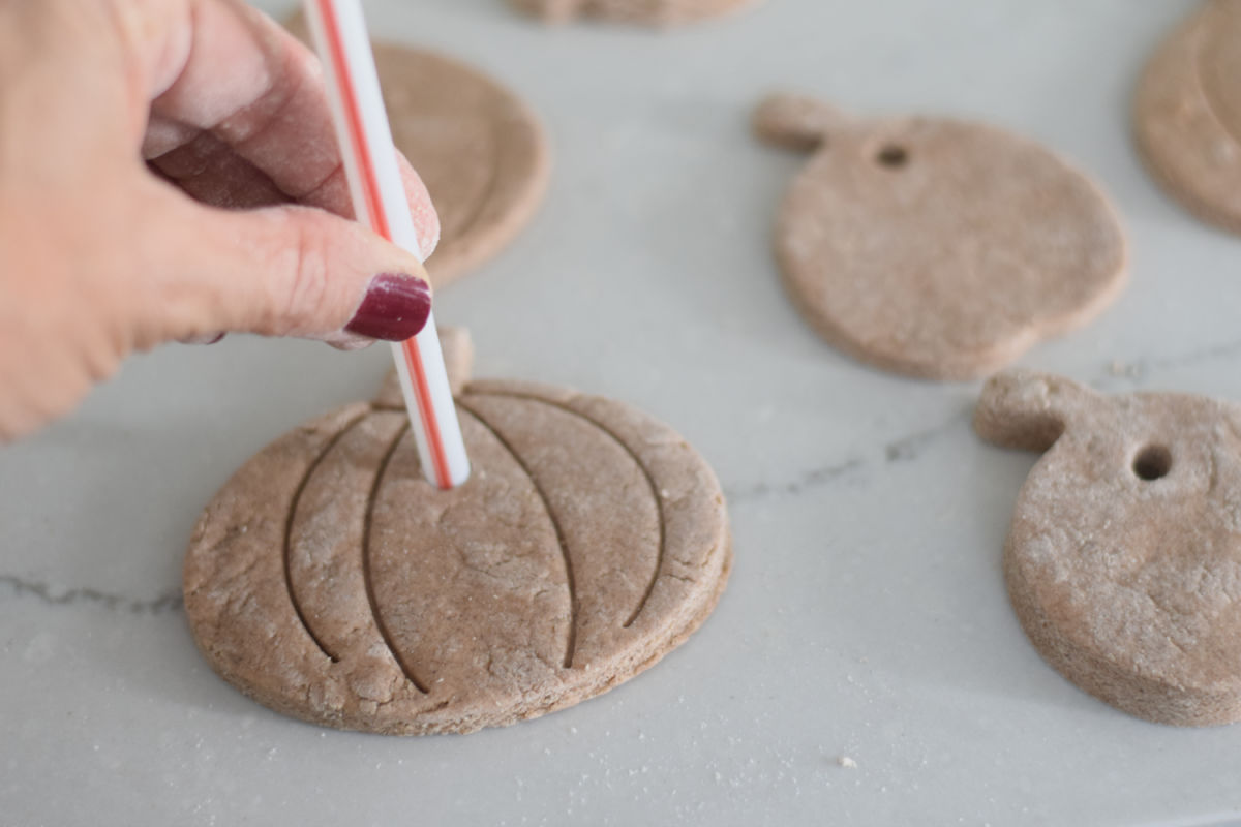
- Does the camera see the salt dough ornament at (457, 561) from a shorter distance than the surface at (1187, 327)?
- Yes.
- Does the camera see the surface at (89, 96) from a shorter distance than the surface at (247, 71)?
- Yes.
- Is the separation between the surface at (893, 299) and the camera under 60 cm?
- Yes.
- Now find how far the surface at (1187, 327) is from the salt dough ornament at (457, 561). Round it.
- It's about 14 cm.
